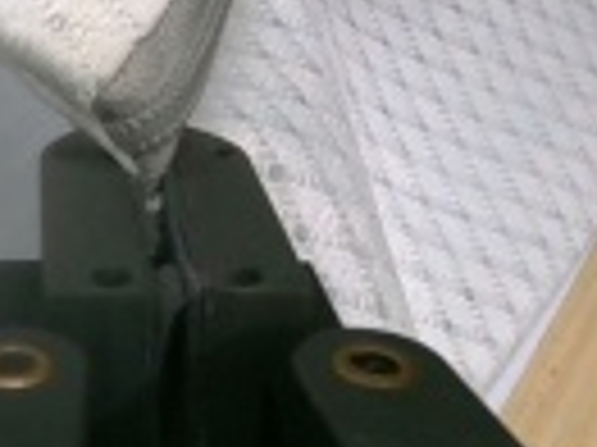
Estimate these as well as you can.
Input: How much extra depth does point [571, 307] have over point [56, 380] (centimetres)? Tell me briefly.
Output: Approximately 14.1 cm.
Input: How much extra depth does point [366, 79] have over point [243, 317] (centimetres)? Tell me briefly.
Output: Approximately 10.9 cm.
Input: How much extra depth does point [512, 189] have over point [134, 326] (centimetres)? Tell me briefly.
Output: Approximately 11.6 cm.
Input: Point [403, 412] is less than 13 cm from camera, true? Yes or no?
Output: Yes.
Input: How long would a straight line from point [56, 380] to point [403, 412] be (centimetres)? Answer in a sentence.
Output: That's roughly 2.4 cm.
